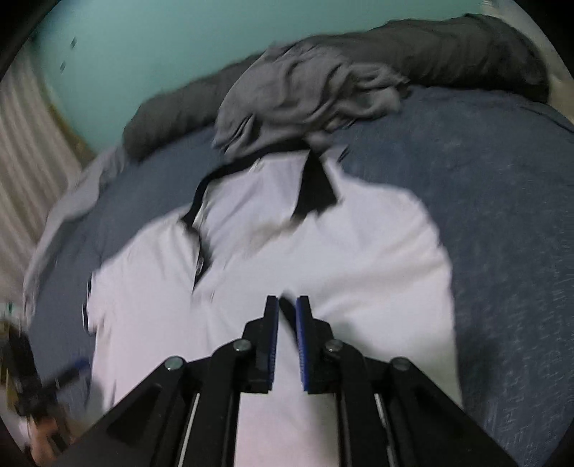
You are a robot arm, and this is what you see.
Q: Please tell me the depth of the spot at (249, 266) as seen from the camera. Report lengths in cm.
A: 22.8 centimetres, roughly.
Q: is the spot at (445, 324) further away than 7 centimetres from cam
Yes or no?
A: yes
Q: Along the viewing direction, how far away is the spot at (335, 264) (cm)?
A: I'd say 19.2 centimetres.
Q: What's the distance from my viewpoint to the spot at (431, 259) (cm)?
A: Depth: 15.5 centimetres.
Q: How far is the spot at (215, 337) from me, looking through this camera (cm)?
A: It's about 18.9 centimetres away.
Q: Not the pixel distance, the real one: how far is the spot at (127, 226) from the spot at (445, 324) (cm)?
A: 61.9 centimetres
